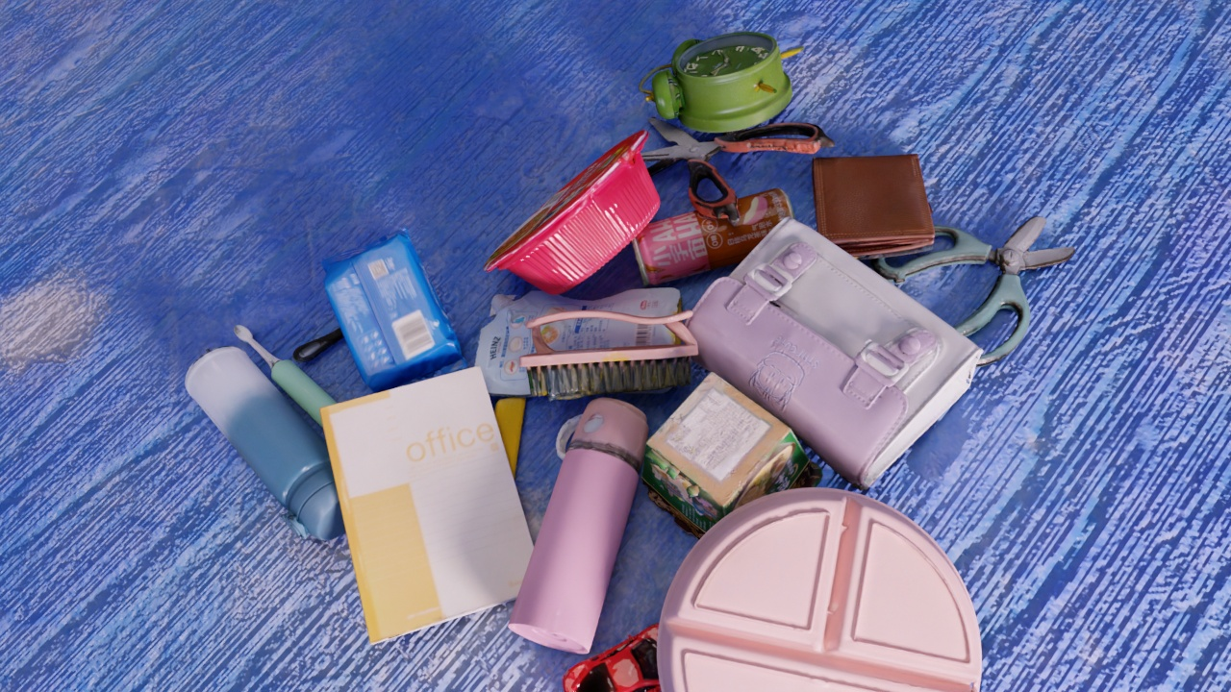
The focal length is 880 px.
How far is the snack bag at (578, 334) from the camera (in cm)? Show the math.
Edge pixels: (476, 349), (678, 342)
Actual size across the line of sight ≈ 18.5 cm
Apparent size = √((678 − 476)² + (349 − 342)²) = 202 px
Distance = focal length × actual size / apparent size = 880 × 18.5 / 202 = 80.6 cm
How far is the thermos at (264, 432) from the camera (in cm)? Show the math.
Edge pixels: (205, 353), (344, 531)
Actual size across the line of sight ≈ 20.4 cm
Apparent size = √((344 − 205)² + (531 − 353)²) = 226 px
Distance = focal length × actual size / apparent size = 880 × 20.4 / 226 = 79.4 cm
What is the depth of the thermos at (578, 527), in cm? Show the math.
Edge pixels: (620, 399), (544, 646)
Actual size across the line of sight ≈ 20.9 cm
Apparent size = √((620 − 544)² + (646 − 399)²) = 258 px
Distance = focal length × actual size / apparent size = 880 × 20.9 / 258 = 71.3 cm
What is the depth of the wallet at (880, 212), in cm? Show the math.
Edge pixels: (815, 205), (930, 206)
Actual size across the line of sight ≈ 10.6 cm
Apparent size = √((930 − 815)² + (206 − 205)²) = 115 px
Distance = focal length × actual size / apparent size = 880 × 10.6 / 115 = 81.1 cm
